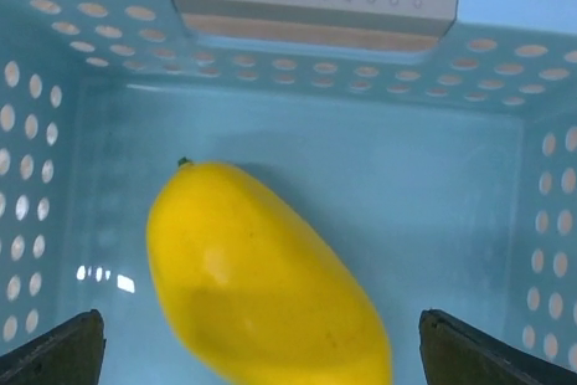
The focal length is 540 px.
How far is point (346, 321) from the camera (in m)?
0.182
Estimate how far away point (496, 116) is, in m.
0.226
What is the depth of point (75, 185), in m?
0.229
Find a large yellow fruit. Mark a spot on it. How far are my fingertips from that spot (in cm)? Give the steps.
Where the fingertips would meet: pixel (260, 329), depth ≈ 14.8 cm
Large yellow fruit: pixel (271, 313), depth ≈ 17.8 cm
Ahead = object depth - fingertip depth = 17.8 - 14.8 = 3.0 cm
Right of the fingertips ≈ 0.3 cm
Down from the fingertips ≈ 0.0 cm
Total distance = √(ahead² + right² + down²) = √(3.0² + 0.3² + 0.0²) = 3.0 cm
